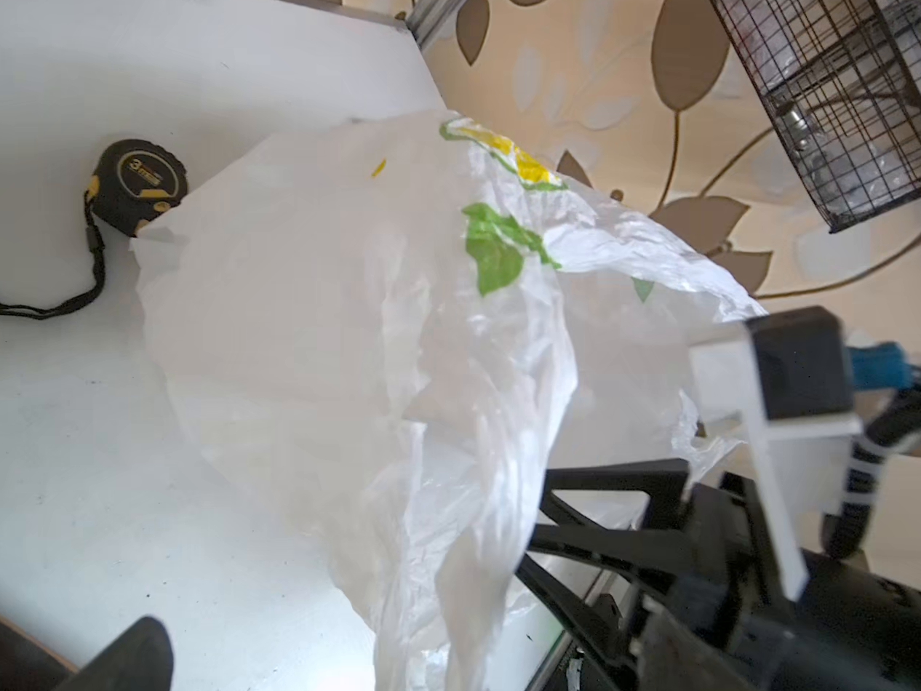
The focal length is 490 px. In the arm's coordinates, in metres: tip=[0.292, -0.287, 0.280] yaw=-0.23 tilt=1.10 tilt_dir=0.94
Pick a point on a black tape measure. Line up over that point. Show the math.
Black tape measure: at (136, 188)
Where the gripper would land: (118, 653)
Gap right in the image ≈ -0.064 m, ignoring height (the point only appears right of the landing spot because of the viewpoint)
Gap up in the image ≈ 0.259 m
Image right, in the arm's axes = (cos(yaw), sin(yaw)) = (cos(-0.23), sin(-0.23)) = (0.974, -0.228)
Image up, in the arm's axes = (-sin(yaw), cos(yaw)) = (0.228, 0.974)
Move = gap right × image right + gap up × image up = -0.064 × (0.974, -0.228) + 0.259 × (0.228, 0.974) = (-0.003, 0.267) m
New position = tip + move = (0.292, -0.287) + (-0.003, 0.267) = (0.289, -0.020) m
Length of the move = √((-0.003)² + 0.267²) = 0.267 m
Lined up already (within 0.02 m)? 0.267 ≥ 0.02, so no
